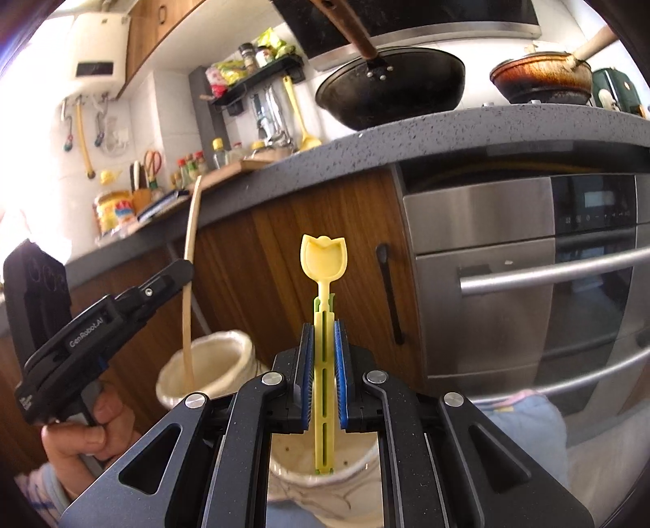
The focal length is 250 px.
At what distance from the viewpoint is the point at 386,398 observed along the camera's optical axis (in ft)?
0.230

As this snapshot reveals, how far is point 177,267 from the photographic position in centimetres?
15.6

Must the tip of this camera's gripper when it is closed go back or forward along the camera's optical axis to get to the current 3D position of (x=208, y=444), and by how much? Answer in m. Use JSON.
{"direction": "back", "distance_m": 0.070}

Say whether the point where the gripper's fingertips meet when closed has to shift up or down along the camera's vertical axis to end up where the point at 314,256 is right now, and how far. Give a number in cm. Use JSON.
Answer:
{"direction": "up", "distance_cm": 4.3}

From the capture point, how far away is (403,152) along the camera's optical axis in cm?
23.4

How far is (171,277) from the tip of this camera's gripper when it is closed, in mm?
112

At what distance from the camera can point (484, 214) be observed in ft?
0.812

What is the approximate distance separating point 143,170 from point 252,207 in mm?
753

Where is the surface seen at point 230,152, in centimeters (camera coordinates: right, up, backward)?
(-35.1, 42.7, -80.1)

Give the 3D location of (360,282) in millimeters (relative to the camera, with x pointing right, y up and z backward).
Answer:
(48, -20, -345)

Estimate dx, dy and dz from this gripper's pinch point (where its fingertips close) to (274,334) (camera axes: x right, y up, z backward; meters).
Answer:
(-0.099, -0.088, -0.325)

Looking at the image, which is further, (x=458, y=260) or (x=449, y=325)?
(x=449, y=325)

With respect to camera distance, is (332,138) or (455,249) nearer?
(455,249)

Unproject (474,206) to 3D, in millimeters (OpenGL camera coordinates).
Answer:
(173, 73, -249)

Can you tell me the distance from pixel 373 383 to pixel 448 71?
20.60 inches

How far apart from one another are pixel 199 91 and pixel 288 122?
0.498 m

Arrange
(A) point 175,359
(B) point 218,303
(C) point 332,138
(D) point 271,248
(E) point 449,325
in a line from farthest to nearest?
(C) point 332,138 → (B) point 218,303 → (D) point 271,248 → (E) point 449,325 → (A) point 175,359

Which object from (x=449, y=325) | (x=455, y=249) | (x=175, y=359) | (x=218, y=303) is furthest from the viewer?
(x=218, y=303)

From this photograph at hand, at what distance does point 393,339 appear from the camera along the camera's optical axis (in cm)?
35.9

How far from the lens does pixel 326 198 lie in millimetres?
316

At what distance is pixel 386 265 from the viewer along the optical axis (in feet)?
0.995

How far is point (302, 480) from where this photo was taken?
89 millimetres

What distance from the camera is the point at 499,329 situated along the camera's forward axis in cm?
28.8

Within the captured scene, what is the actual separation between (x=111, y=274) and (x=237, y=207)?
295 mm

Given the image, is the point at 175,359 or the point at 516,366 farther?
the point at 516,366

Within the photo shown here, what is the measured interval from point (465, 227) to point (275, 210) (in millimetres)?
258

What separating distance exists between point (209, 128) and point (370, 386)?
1147 millimetres
